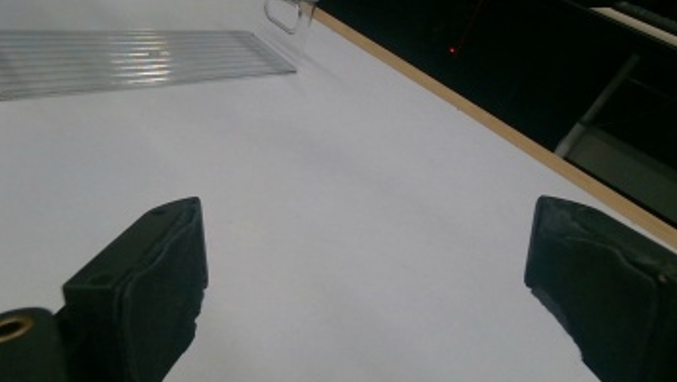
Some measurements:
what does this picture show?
a gripper's two dark fingers over a white table with a clear ridged rack-like piece and part of a see-through handled object near the top.

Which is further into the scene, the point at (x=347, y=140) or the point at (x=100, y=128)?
the point at (x=347, y=140)

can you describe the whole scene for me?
two dark gripper fingers reach in from the lower left and right over a mostly bare white tabletop. a clear, ridged flat panel or rack lies at the upper left, with part of a clear object with a handle at the top edge. past the table's light wood edge it's dark, with a small red light showing.

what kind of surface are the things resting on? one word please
table

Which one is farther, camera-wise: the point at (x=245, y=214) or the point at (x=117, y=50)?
the point at (x=117, y=50)

